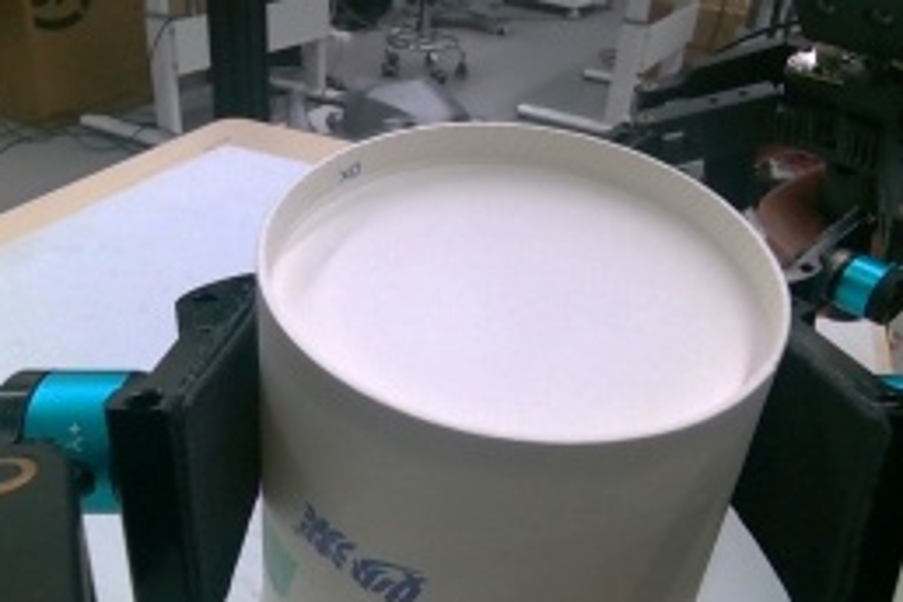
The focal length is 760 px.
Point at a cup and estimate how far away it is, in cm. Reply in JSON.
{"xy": [516, 442], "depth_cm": 7.0}
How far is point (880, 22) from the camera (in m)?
0.220
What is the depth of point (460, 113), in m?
2.084
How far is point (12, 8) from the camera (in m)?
2.235
